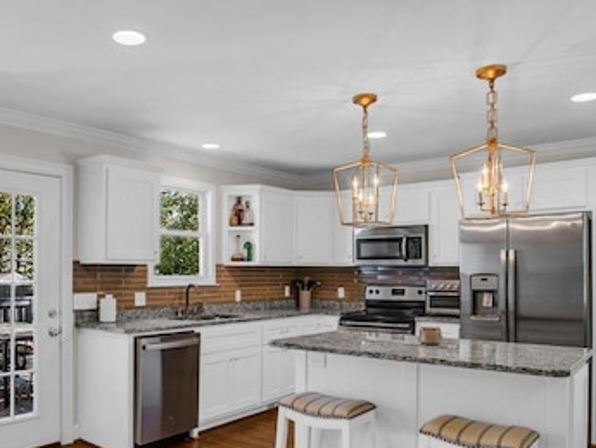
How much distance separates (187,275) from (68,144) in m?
1.74

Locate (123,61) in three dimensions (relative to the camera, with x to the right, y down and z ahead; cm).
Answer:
(-92, -85, 301)

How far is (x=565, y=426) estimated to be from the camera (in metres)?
2.83

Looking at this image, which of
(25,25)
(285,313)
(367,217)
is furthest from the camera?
(285,313)

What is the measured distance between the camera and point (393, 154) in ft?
18.9

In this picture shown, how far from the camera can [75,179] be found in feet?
13.9

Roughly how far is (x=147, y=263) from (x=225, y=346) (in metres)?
0.95

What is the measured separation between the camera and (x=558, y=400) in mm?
2854

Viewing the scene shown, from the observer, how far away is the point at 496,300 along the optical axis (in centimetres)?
488

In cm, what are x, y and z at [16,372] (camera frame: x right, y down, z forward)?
(-198, 104, 377)

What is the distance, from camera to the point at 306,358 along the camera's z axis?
359 centimetres

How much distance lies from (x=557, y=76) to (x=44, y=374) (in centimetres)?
377

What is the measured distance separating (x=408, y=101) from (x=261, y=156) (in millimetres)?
1941

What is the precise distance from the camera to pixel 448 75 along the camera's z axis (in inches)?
137

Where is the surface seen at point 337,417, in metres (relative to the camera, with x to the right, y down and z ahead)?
(0.20, 1.00, 2.98)

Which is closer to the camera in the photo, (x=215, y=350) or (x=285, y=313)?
(x=215, y=350)

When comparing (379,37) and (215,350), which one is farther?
(215,350)

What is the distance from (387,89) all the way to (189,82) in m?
1.20

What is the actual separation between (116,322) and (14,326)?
2.66ft

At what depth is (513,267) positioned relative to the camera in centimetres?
483

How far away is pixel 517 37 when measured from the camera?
296 centimetres

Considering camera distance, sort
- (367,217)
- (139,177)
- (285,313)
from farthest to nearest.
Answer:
1. (285,313)
2. (139,177)
3. (367,217)

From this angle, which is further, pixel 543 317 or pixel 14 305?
pixel 543 317
